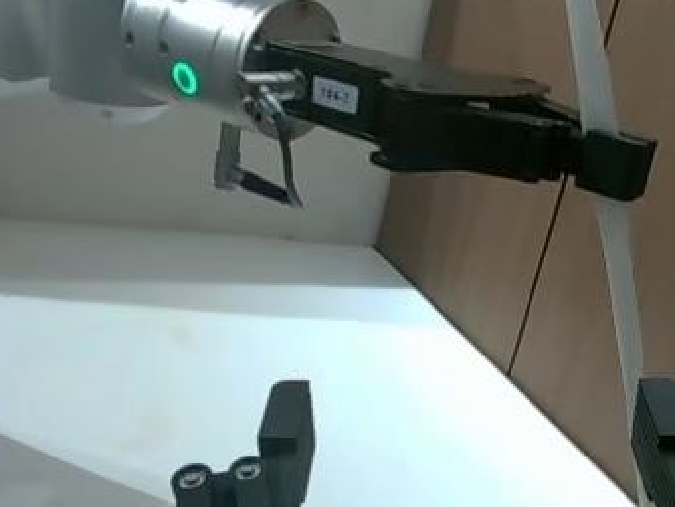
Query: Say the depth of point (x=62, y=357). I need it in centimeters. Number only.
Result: 72.0
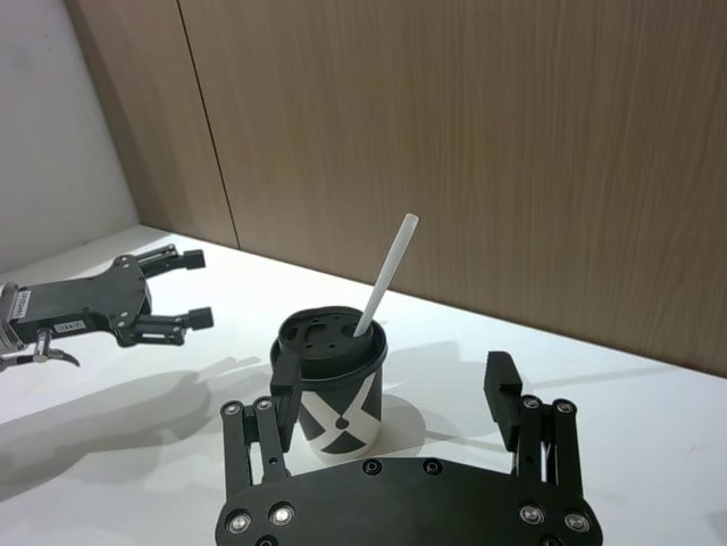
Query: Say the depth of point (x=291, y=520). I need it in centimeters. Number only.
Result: 10.6
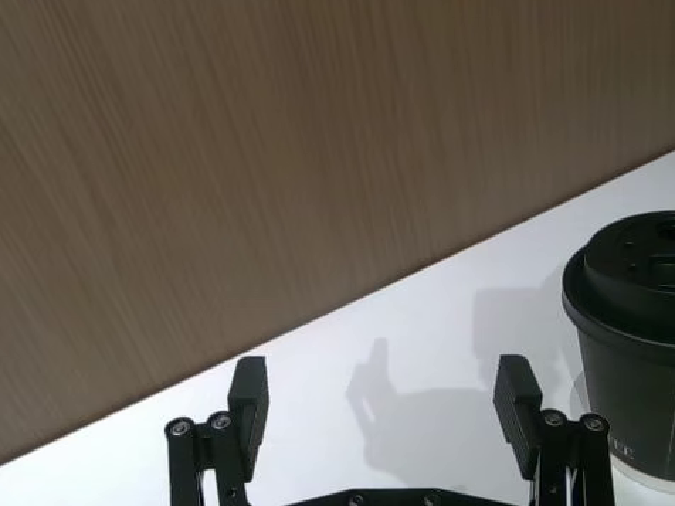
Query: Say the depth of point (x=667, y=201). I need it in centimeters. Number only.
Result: 43.6
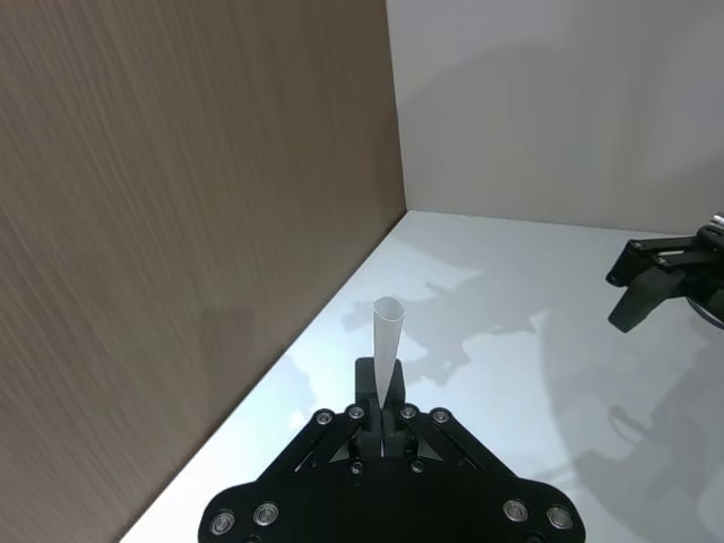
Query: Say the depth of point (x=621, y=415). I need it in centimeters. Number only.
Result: 41.9
